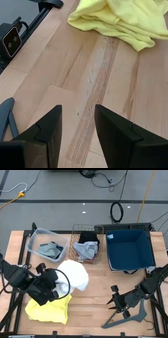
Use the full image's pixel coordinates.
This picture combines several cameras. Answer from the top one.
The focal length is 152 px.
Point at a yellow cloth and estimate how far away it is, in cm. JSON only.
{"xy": [123, 19], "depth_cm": 31.7}
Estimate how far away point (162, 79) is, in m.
0.277
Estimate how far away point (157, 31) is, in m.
0.312
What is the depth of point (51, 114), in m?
0.087
